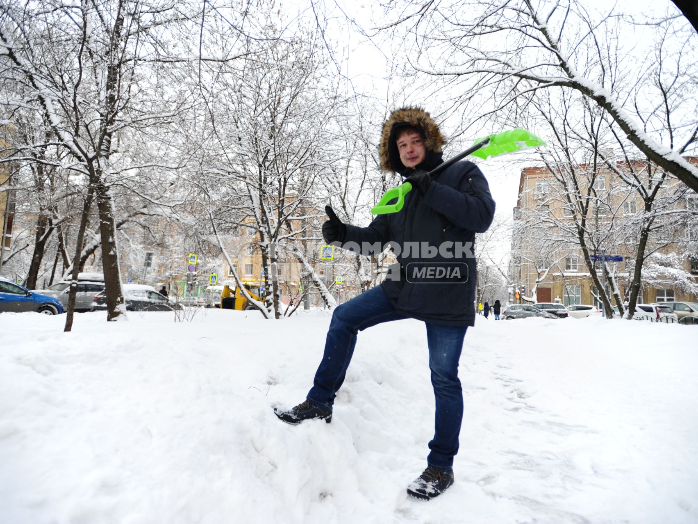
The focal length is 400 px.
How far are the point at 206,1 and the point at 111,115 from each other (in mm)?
3609

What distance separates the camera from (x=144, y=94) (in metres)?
6.81

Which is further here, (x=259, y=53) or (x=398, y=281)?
(x=259, y=53)

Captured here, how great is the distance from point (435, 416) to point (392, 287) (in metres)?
0.76

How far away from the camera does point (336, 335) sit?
2434mm

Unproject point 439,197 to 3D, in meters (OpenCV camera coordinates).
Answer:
(0.49, -0.35, 2.16)

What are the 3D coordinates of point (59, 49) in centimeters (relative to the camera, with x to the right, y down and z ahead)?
(-408, -299, 563)

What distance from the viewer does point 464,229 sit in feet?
7.42

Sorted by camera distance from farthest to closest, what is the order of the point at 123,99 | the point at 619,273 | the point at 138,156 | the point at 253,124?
the point at 619,273 > the point at 138,156 > the point at 253,124 > the point at 123,99

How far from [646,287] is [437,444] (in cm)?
4221

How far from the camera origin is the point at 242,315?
11799 mm

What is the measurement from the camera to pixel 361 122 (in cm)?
1062

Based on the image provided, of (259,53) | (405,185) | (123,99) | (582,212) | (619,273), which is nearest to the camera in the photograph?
(405,185)

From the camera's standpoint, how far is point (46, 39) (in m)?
5.18

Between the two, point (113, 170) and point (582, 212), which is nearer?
point (113, 170)

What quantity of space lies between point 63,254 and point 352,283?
15226 millimetres

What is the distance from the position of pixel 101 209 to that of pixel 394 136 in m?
7.92

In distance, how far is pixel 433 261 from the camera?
2.24 m

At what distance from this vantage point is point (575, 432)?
3052 millimetres

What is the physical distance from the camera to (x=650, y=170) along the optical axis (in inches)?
512

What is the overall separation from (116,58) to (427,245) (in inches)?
242

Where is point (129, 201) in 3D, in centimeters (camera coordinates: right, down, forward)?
(-713, -197, 1294)

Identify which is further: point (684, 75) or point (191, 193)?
point (684, 75)
